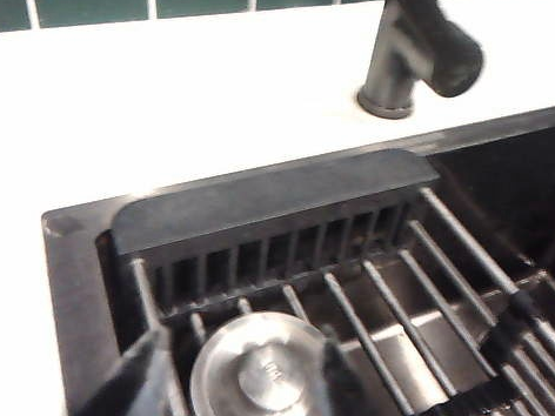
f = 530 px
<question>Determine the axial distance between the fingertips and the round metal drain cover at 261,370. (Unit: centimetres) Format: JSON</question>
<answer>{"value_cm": 12.8}</answer>
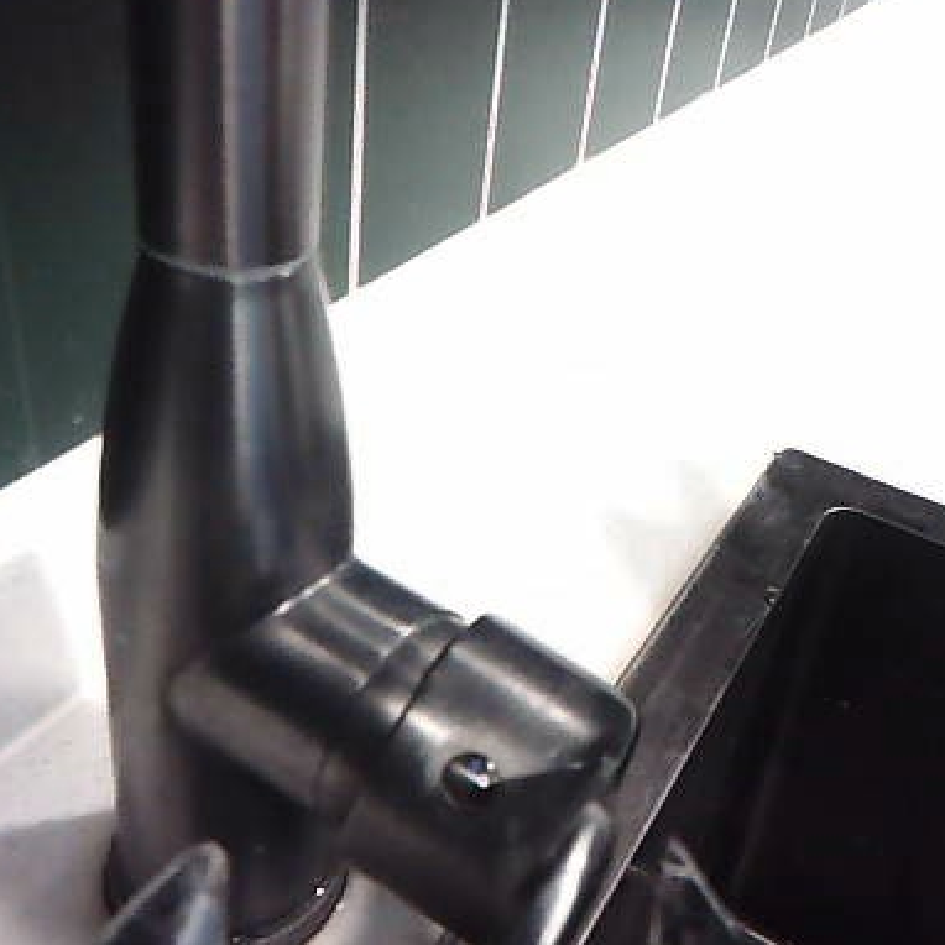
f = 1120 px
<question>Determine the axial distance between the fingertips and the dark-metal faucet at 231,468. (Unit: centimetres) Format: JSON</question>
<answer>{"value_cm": 7.4}</answer>
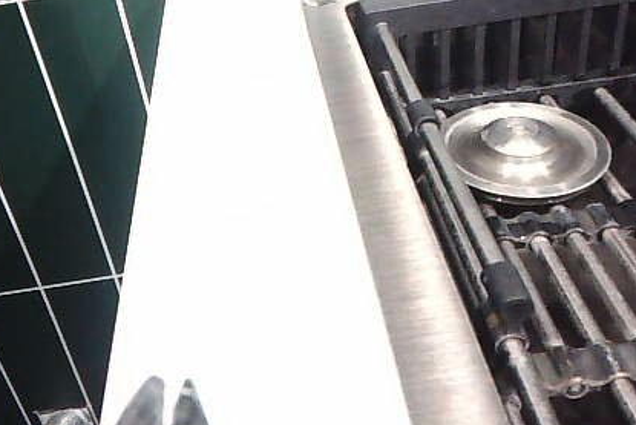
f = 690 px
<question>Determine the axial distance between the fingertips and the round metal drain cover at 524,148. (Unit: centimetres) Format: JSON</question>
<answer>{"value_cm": 24.1}</answer>
